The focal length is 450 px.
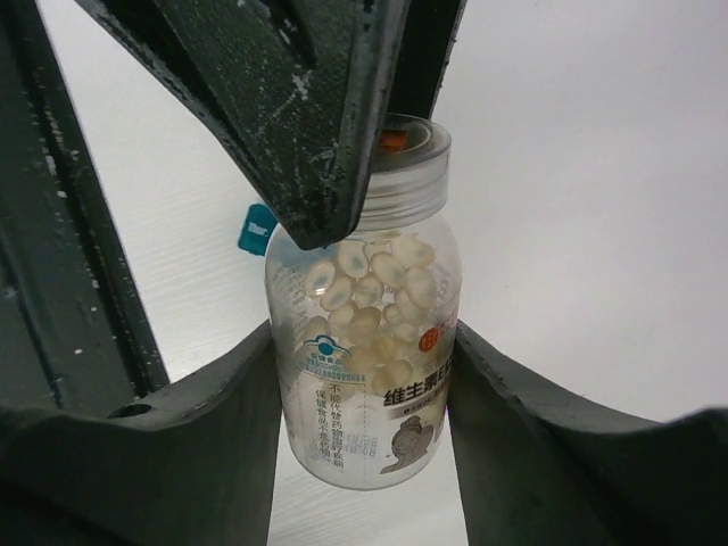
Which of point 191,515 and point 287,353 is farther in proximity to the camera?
point 287,353

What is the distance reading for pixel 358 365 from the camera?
10.4 centimetres

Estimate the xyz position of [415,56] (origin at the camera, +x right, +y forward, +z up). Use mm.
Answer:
(11, 103, 51)

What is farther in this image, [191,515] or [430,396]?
[430,396]

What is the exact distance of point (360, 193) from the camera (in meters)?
0.082

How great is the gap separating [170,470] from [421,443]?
78 millimetres

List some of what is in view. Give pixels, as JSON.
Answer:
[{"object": "ribbed clear cap", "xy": [400, 171]}]

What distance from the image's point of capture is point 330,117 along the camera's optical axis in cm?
7.0

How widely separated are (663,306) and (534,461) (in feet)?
1.516

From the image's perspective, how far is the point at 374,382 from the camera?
0.107 meters

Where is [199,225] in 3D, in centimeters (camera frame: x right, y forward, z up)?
(-14.4, 37.6, 4.2)

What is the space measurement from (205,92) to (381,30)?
0.109 ft

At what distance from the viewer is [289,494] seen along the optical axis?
403 mm

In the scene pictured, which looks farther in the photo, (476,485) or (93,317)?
(93,317)

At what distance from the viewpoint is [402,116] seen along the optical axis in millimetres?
107

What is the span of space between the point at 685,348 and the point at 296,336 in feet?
1.586

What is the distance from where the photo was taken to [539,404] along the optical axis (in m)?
0.076

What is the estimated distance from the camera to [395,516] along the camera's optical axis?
1.370 feet
